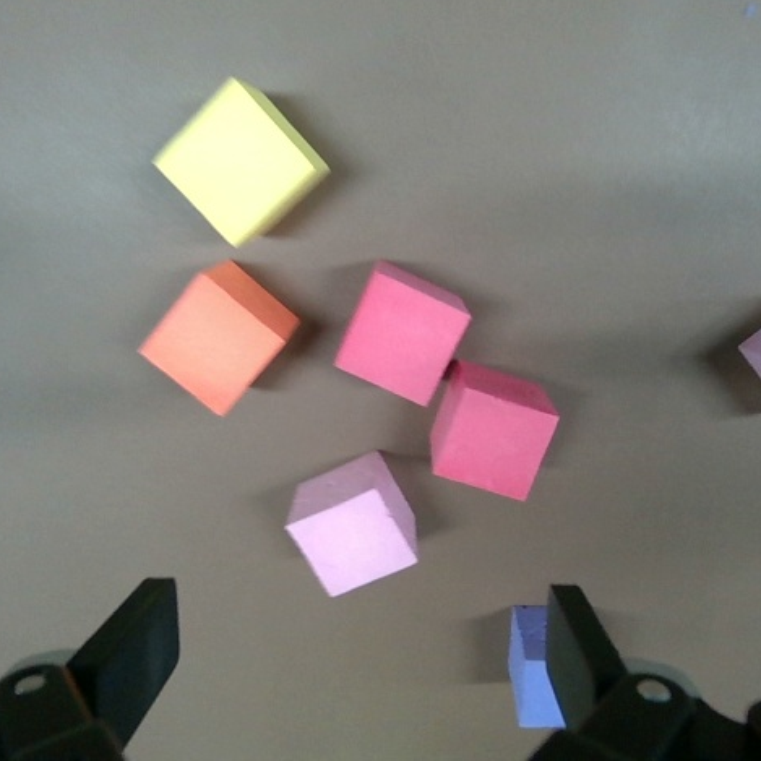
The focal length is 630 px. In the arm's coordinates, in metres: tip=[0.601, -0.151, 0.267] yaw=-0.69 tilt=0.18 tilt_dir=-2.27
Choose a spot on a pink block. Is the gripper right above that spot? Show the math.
Pink block: at (351, 523)
Where the gripper would land: (385, 389)
Offset right in the picture ~ -0.023 m
Offset up in the picture ~ -0.088 m
Picture right, in the arm's axes = (cos(yaw), sin(yaw)) = (cos(-0.69), sin(-0.69)) = (0.771, -0.637)
Picture up, in the arm's axes = (-sin(yaw), cos(yaw)) = (0.637, 0.771)
Move = offset right * picture right + offset up * picture up = -0.023 * (0.771, -0.637) + (-0.088) * (0.637, 0.771) = (-0.074, -0.053) m
Target = tip + move = (0.601, -0.151) + (-0.074, -0.053) = (0.527, -0.204) m
Distance to move = sqrt((-0.074)**2 + (-0.053)**2) = 0.091 m
Lined up (within 0.02 m)? 0.091 >= 0.02, so no
